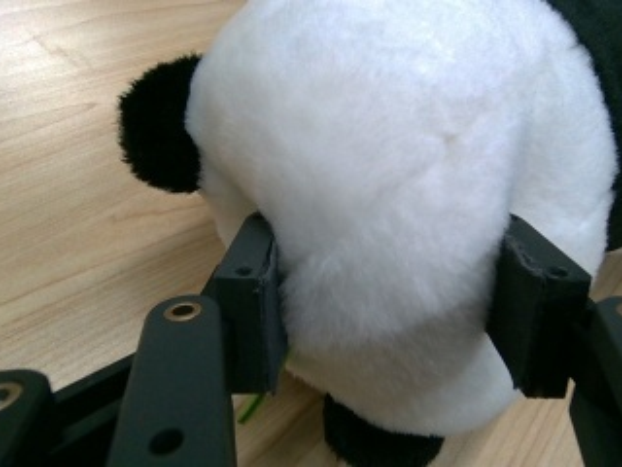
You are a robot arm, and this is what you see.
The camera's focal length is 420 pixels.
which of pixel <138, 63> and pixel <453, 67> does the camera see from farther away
pixel <138, 63>

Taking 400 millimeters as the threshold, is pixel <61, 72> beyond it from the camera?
nope

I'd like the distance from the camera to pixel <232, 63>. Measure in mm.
89 millimeters

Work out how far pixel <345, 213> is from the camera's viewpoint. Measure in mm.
81 millimeters

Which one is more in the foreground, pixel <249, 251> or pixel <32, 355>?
pixel <249, 251>

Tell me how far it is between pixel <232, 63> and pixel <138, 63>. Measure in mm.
148 millimeters

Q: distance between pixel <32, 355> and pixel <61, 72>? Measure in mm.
129 millimeters

